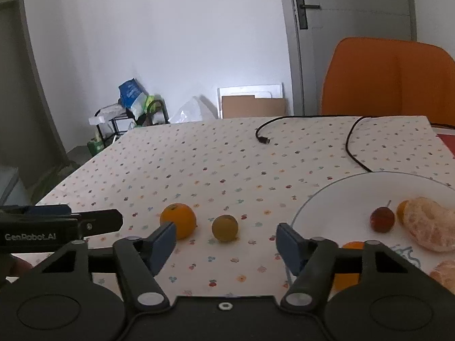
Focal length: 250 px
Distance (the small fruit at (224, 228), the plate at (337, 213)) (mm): 111
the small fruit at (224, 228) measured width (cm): 2.6
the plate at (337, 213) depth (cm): 22.3
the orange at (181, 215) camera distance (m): 0.254
